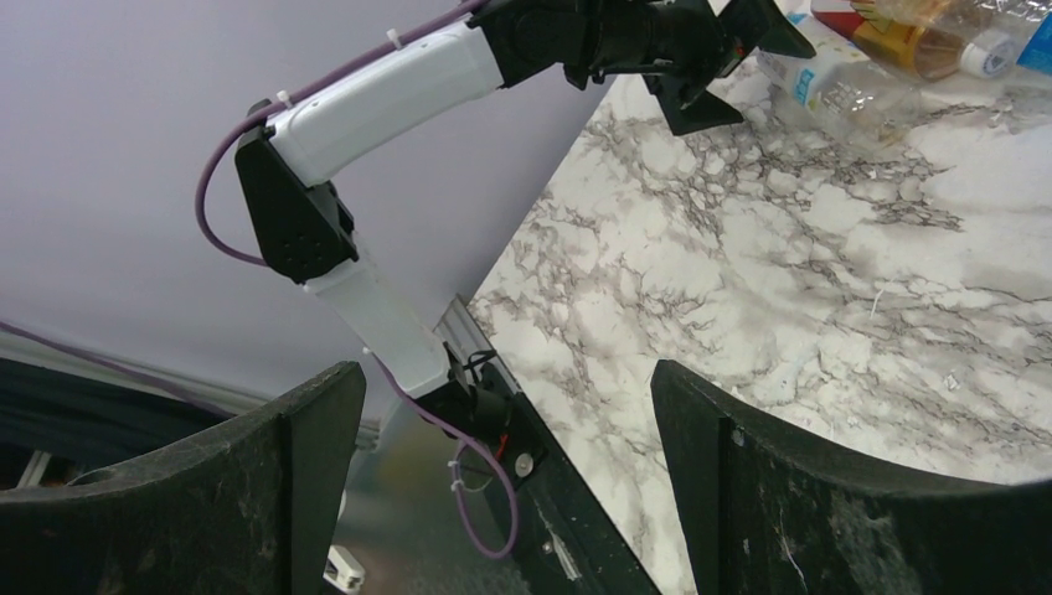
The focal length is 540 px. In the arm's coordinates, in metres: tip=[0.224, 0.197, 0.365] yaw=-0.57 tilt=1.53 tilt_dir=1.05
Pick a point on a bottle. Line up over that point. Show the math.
Bottle: at (860, 102)
Where the gripper would land: (914, 545)
Error right in the image ≈ 0.103 m, after correcting for the viewing angle (in raw pixels, the point is left of the landing spot)
Error up in the image ≈ 0.310 m
Image right, in the arm's axes = (cos(yaw), sin(yaw)) = (cos(-0.57), sin(-0.57)) = (0.842, -0.540)
Image up, in the arm's axes = (-sin(yaw), cos(yaw)) = (0.540, 0.842)
Move = error right × image right + error up × image up = 0.103 × (0.842, -0.540) + 0.310 × (0.540, 0.842) = (0.254, 0.205) m
New position = tip + move = (0.224, 0.197) + (0.254, 0.205) = (0.478, 0.402) m
Distance to move = √(0.254² + 0.205²) = 0.326 m
Lined up before the move (within 0.02 m)? 0.326 ≥ 0.02, so no
